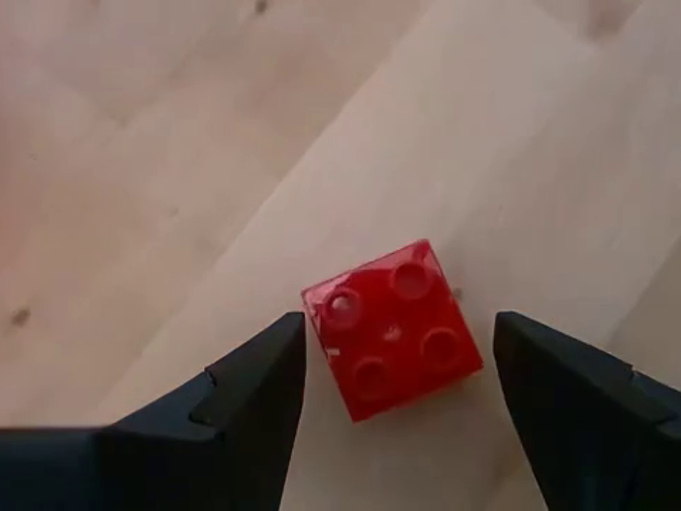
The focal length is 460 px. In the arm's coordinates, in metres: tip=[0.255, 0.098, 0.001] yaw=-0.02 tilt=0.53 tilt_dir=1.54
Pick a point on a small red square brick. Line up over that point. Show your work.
Small red square brick: pixel (392, 330)
Going straight down, the gripper lands at: (396, 340)
Gap right in the image ≈ -0.002 m
Gap up in the image ≈ 0.002 m
Image right, in the arm's axes = (cos(yaw), sin(yaw)) = (cos(-0.02), sin(-0.02)) = (1.000, -0.020)
Image up, in the arm's axes = (-sin(yaw), cos(yaw)) = (0.020, 1.000)
Move = gap right × image right + gap up × image up = -0.002 × (1.000, -0.020) + 0.002 × (0.020, 1.000) = (-0.002, 0.002) m
New position = tip + move = (0.255, 0.098) + (-0.002, 0.002) = (0.253, 0.100) m
Distance to move = √((-0.002)² + 0.002²) = 0.003 m
Lined up already (within 0.02 m)? 0.003 < 0.02, so yes
